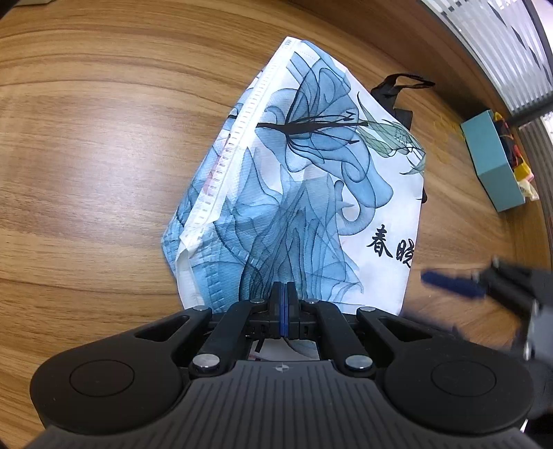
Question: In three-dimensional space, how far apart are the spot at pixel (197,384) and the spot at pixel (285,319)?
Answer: Approx. 5.4 centimetres

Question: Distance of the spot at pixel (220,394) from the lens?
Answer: Approx. 4.9 centimetres

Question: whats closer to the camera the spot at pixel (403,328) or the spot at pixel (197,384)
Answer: The spot at pixel (197,384)

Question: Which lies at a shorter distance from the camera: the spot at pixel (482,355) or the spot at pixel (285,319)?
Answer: The spot at pixel (482,355)

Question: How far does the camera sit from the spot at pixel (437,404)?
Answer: Approx. 4.0 centimetres

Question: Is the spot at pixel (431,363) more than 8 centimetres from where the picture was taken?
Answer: No

